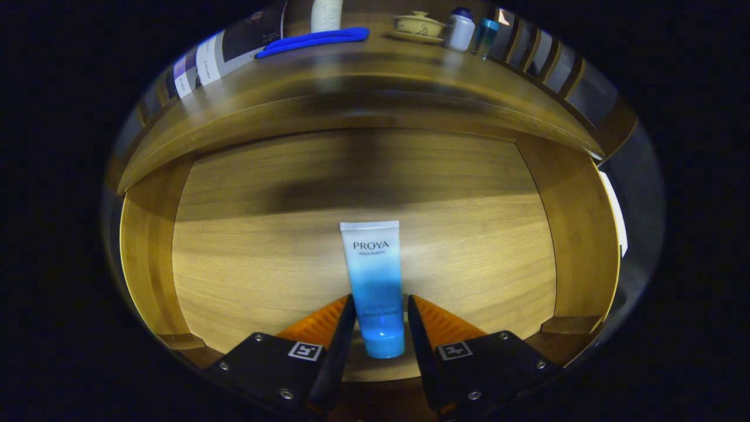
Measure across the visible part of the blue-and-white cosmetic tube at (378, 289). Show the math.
True size ≈ 3.4 cm
Endpoints: (351, 291), (402, 288)
Apparent size = √((402 - 351)² + (291 - 288)²) = 51 px
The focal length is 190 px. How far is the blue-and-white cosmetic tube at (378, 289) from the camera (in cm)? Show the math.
Distance from the camera = focal length · true size / apparent size = 190 · 3.4 / 51 = 12.7 cm
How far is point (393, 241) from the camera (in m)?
0.12
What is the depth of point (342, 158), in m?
0.17
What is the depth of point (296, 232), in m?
0.15
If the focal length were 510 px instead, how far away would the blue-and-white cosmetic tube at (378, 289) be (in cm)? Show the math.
Distance from the camera = focal length · true size / apparent size = 510 · 3.4 / 51 = 34.0 cm
